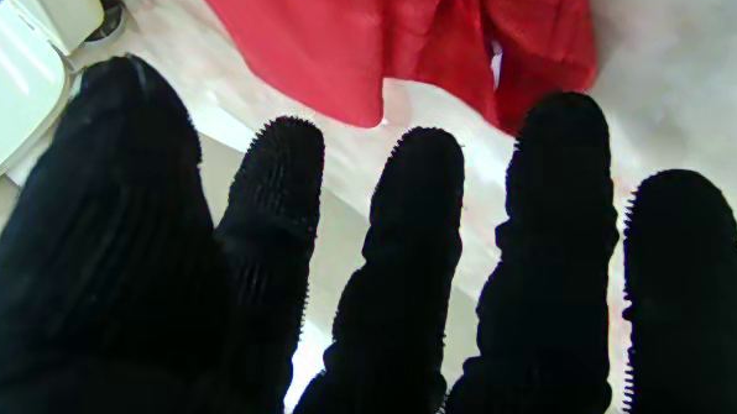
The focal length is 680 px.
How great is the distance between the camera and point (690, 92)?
203 mm

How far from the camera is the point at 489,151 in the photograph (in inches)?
12.18

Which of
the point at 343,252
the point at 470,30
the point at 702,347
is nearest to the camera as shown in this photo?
the point at 702,347

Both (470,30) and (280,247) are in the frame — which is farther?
(470,30)

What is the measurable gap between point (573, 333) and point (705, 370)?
0.061 ft

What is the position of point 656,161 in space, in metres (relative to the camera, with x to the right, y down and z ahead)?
(0.095, -0.016, 0.237)

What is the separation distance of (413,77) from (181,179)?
0.196m

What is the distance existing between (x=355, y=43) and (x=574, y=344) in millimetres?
149

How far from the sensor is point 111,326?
2.44 inches

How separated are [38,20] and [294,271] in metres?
0.465

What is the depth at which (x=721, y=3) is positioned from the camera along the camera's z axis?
0.571ft

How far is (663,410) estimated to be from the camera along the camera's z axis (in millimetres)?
108

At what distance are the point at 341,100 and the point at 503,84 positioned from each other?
0.204ft

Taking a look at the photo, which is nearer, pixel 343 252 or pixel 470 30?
pixel 470 30

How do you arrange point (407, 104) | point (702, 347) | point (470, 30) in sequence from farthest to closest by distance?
point (407, 104) → point (470, 30) → point (702, 347)

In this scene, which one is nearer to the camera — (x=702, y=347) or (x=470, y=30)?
(x=702, y=347)

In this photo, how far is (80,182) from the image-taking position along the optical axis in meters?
0.068

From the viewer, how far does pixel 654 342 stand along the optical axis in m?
0.112

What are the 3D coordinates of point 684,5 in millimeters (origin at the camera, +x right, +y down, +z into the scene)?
(82, -53, 181)

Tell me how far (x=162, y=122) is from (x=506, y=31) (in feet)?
0.577

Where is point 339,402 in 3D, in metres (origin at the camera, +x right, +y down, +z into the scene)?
(-0.005, 0.033, 0.120)

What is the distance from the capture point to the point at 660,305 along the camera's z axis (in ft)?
0.370

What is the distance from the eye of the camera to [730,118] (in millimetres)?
201
